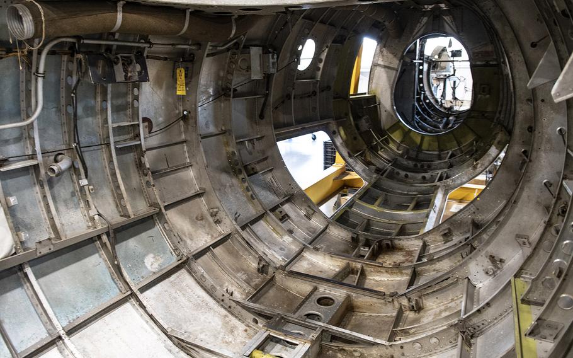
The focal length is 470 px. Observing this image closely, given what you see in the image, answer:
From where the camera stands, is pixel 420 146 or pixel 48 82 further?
pixel 420 146

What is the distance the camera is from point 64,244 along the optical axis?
3771mm

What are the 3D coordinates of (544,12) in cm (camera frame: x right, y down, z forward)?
(191, -123, 345)

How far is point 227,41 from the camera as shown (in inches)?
203

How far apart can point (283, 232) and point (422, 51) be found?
6.18 m

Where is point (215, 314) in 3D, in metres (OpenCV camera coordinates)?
(-0.73, 1.38, 4.76)

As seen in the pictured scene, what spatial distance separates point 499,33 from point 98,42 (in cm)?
395

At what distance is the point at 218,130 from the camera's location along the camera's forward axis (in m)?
5.89

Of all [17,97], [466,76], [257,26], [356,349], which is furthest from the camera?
[466,76]

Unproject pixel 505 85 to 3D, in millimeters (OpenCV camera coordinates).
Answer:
(3674, -1570, 7848)

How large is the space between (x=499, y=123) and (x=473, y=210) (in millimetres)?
2666

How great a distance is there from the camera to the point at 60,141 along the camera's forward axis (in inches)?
155

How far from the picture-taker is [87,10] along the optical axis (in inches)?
127

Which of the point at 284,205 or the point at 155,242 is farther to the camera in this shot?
the point at 284,205

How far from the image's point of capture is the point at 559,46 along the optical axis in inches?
132

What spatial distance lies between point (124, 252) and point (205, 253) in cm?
100

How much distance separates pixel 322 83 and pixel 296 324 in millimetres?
4912

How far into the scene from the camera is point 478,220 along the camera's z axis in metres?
5.86

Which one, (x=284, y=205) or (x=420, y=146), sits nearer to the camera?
(x=284, y=205)

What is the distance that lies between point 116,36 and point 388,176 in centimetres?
609

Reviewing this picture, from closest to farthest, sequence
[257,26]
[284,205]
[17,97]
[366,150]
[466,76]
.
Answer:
[17,97]
[257,26]
[284,205]
[366,150]
[466,76]

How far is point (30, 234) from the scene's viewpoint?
367cm

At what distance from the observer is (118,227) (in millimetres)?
4426
